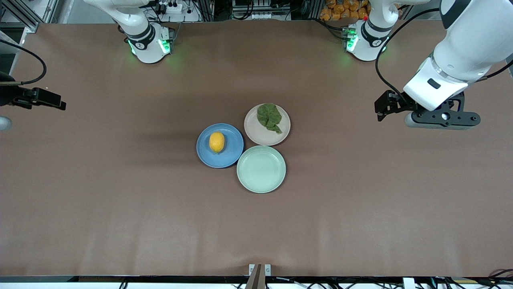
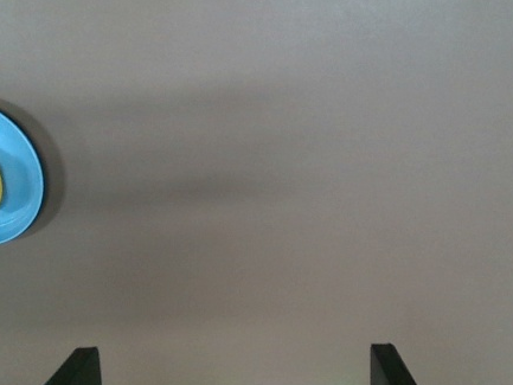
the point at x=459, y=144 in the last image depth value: 22.3 in
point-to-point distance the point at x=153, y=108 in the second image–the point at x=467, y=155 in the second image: 15.7 in
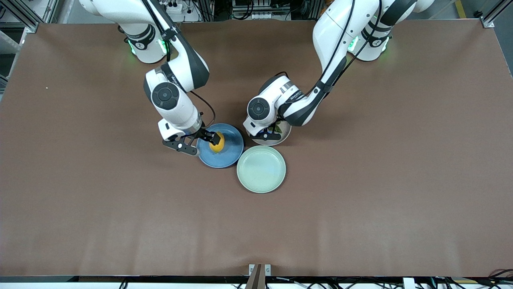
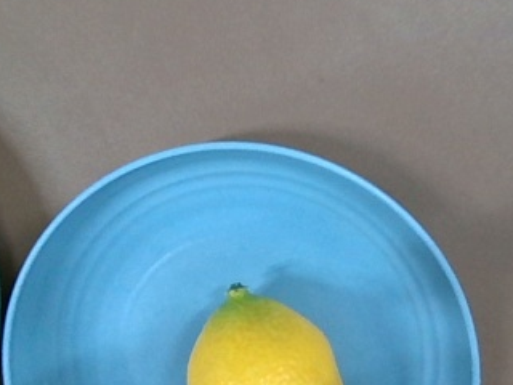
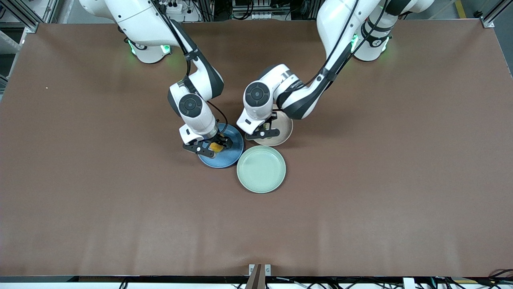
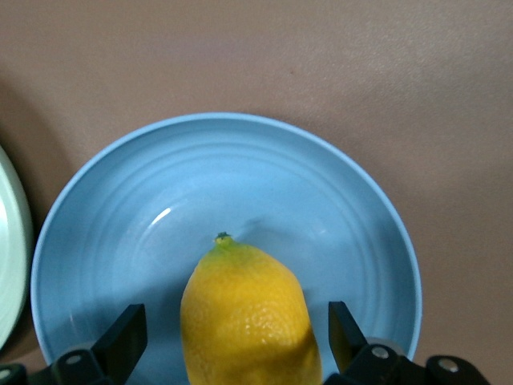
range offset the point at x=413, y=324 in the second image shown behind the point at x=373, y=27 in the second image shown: 5.0 in
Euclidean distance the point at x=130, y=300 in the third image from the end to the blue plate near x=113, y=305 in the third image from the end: 0.3 in
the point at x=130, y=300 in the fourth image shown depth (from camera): 10.8 in
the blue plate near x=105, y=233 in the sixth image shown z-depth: 6.5 in
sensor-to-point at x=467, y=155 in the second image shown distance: 22.5 in
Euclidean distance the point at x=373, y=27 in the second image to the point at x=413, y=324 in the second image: 16.2 in
